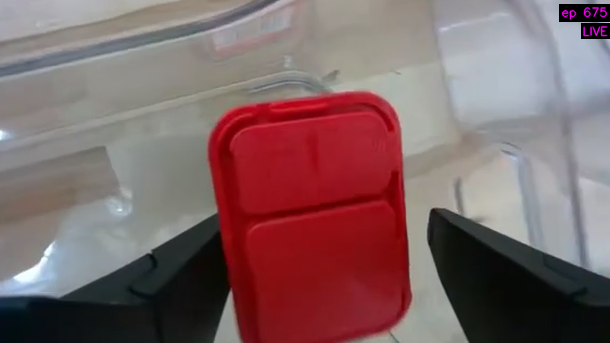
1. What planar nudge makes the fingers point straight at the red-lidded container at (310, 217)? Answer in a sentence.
Before approaching the red-lidded container at (310, 217), the arm must first move 0.9 centimeters to the left and 1.4 centimeters up.
